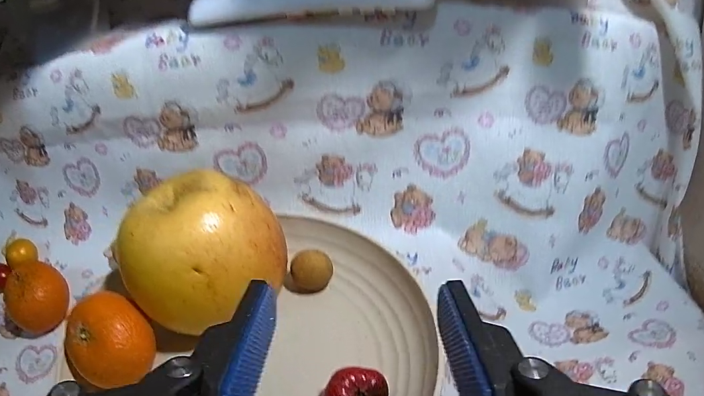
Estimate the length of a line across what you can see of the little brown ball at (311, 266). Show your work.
Physical size ≈ 2.6 cm
Edges: (304, 293), (317, 249)
Size in the image = √((317 - 304)² + (293 - 249)²) = 46 px
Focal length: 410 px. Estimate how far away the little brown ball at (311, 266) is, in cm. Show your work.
Depth = focal length × physical size / size in the image = 410 × 2.6 / 46 = 23.2 cm
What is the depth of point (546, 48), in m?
0.225
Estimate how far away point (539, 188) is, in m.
0.247
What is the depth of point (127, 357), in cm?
15.3
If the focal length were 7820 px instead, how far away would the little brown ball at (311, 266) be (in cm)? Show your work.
Depth = focal length × physical size / size in the image = 7820 × 2.6 / 46 = 442.0 cm
